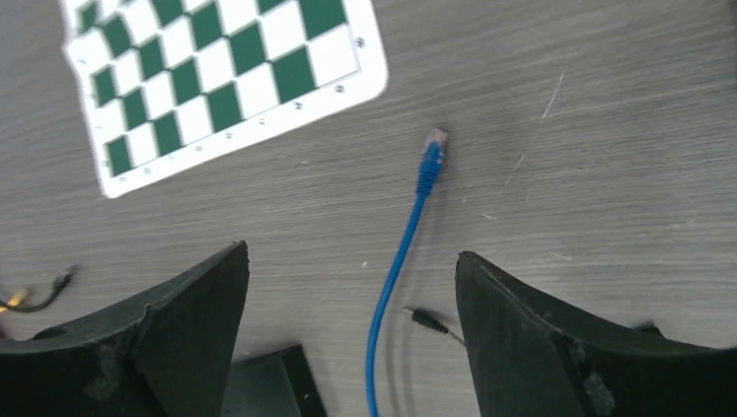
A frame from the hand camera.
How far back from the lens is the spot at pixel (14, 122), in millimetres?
505
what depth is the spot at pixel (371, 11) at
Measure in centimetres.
29.7
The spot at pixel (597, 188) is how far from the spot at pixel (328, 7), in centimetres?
22.1
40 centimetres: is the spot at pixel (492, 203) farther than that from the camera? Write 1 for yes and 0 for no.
0
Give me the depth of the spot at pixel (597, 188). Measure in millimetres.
248
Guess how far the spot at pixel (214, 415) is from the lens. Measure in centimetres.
11.7
